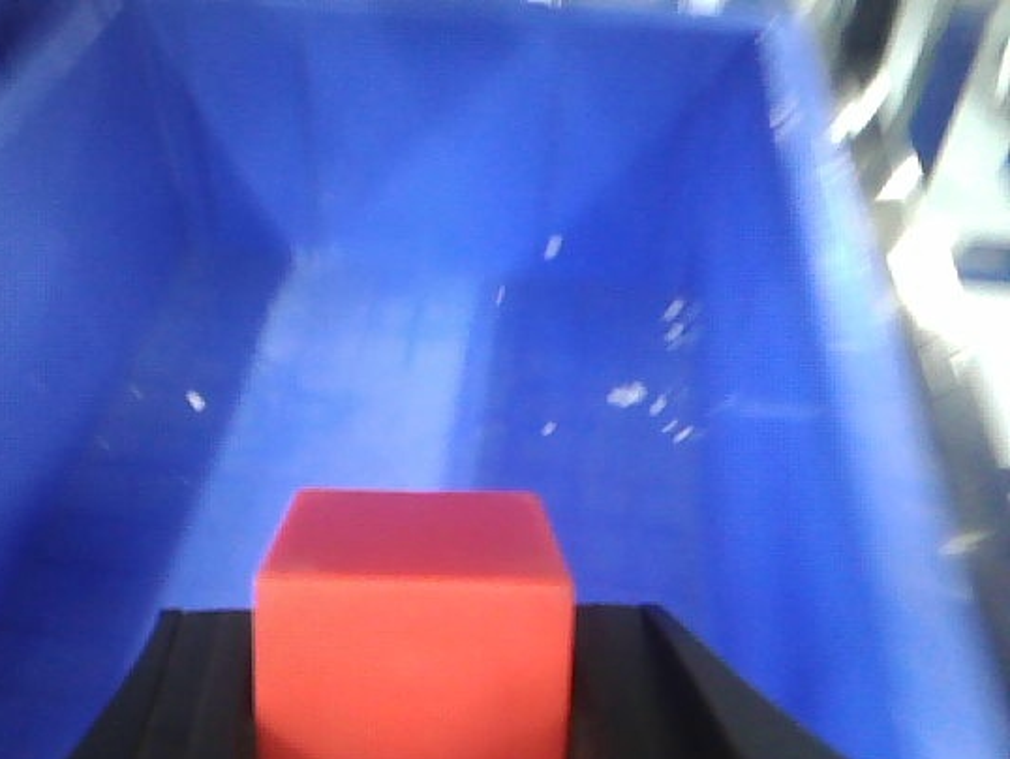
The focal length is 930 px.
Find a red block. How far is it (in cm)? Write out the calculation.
Position in the image: (413, 679)
Edges: (254, 676), (571, 682)
Apparent size = √((571 - 254)² + (682 - 676)²) = 317 px
Actual size ≈ 3.4 cm
Distance from the camera = focal length × actual size / apparent size = 930 × 3.4 / 317 = 10.0 cm
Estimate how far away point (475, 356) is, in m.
0.53
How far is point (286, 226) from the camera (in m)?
0.57
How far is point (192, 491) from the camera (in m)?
0.46
